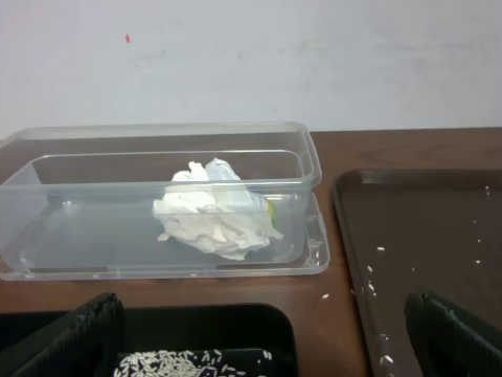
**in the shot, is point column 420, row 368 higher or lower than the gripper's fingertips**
In the shot, point column 420, row 368 appears lower than the gripper's fingertips.

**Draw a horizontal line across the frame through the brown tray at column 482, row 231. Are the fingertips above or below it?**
In the frame, the fingertips are below the brown tray at column 482, row 231.

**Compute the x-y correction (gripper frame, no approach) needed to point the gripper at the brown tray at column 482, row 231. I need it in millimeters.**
You'd move 239mm to the right and 131mm down.

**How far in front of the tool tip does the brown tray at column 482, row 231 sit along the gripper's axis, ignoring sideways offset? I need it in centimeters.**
About 23.8cm along the axis.

